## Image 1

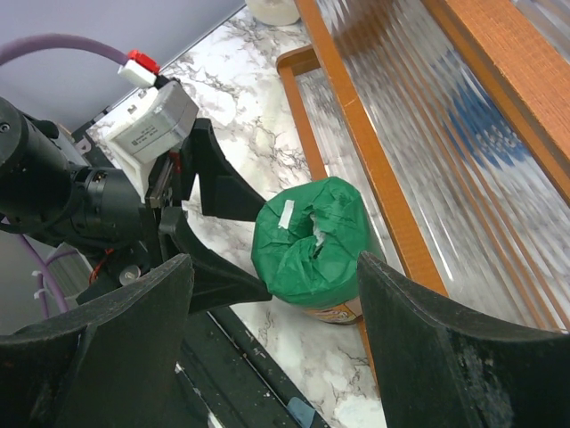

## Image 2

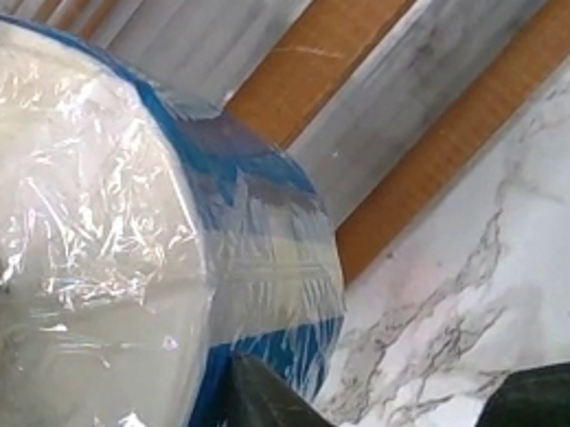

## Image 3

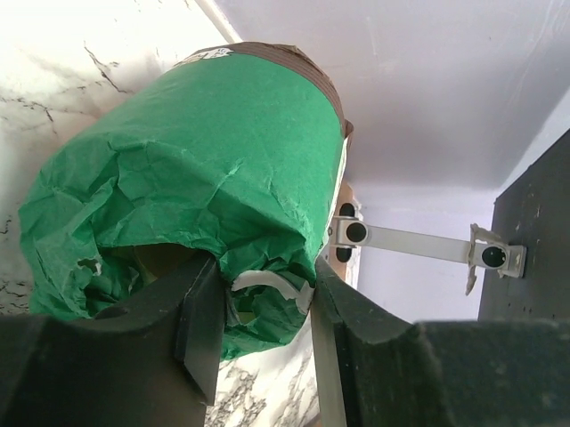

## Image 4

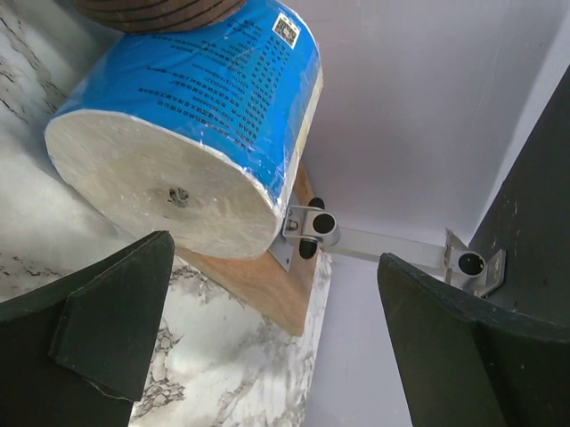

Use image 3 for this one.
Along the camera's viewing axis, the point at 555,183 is 363 mm out.
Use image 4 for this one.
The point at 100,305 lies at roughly 93 mm from the camera.
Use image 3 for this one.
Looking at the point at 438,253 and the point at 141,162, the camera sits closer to the point at 141,162.
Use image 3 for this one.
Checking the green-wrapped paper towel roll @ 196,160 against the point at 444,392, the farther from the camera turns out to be the green-wrapped paper towel roll @ 196,160.
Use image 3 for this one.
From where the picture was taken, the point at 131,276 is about 122 mm away.
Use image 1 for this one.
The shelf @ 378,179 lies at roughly 281 mm from the camera.
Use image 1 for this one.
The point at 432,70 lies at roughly 520 mm from the camera.
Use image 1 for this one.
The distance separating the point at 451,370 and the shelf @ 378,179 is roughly 230 mm.
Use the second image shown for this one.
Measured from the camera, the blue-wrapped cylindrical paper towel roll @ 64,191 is 132 mm away.
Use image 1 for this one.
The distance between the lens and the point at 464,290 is 377 mm.
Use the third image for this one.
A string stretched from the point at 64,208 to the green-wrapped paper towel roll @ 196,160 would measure 47 mm.
